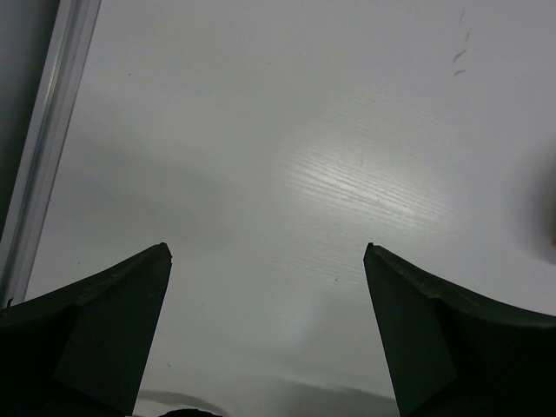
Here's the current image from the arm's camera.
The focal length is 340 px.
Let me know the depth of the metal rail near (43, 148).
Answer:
Approx. 0.319m.
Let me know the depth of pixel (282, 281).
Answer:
Approx. 0.369m.
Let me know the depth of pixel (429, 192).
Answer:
Approx. 0.377m.
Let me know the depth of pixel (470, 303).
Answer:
Approx. 0.079m.
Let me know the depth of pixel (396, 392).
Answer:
Approx. 0.112m.
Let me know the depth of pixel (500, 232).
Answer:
Approx. 0.398m.
